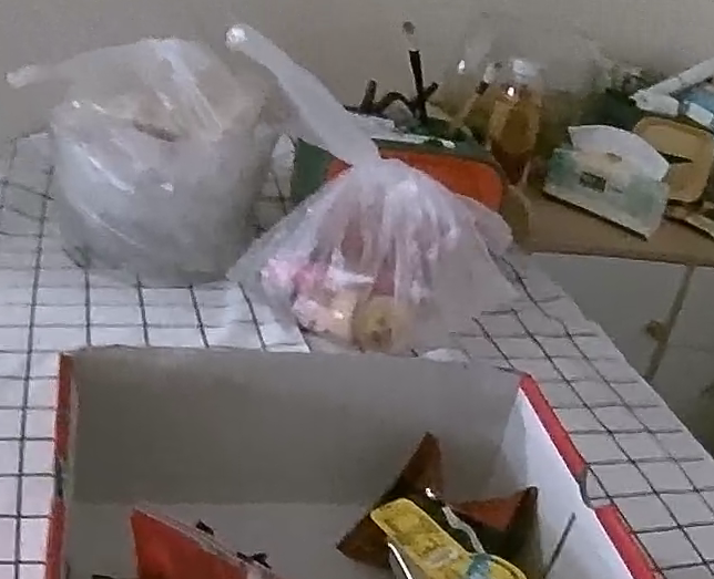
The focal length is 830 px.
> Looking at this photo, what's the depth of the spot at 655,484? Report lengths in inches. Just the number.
24.3
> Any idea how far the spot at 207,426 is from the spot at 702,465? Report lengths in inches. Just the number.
17.1
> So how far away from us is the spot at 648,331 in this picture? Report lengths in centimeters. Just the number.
111.9
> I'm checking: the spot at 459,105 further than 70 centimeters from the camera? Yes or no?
Yes.
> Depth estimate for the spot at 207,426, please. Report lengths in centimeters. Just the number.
47.0
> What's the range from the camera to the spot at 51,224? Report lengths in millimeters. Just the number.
824
